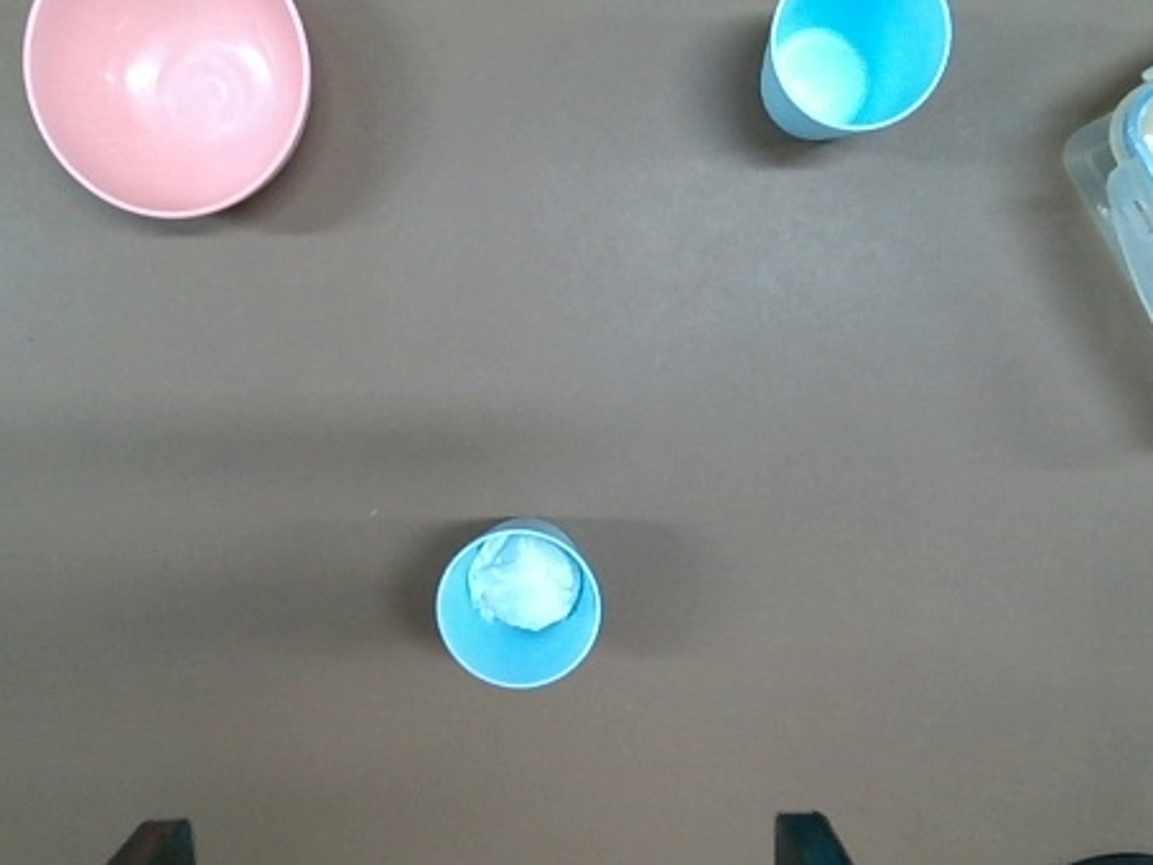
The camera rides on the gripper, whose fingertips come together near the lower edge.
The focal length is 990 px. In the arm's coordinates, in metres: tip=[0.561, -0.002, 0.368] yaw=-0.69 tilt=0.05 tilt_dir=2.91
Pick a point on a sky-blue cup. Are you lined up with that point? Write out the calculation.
Sky-blue cup: at (861, 34)
Spot straight below the gripper: (560, 483)
Error right in the picture ≈ 0.149 m
Error up in the picture ≈ 0.223 m
Picture right, in the arm's axes = (cos(yaw), sin(yaw)) = (cos(-0.69), sin(-0.69)) = (0.771, -0.637)
Picture up, in the arm's axes = (-sin(yaw), cos(yaw)) = (0.637, 0.771)
Move = error right × picture right + error up × picture up = 0.149 × (0.771, -0.637) + 0.223 × (0.637, 0.771) = (0.257, 0.077) m
Goal = tip + move = (0.561, -0.002) + (0.257, 0.077) = (0.818, 0.075) m
Distance to move = √(0.257² + 0.077²) = 0.268 m
Lined up (within 0.02 m)? 0.268 ≥ 0.02, so no
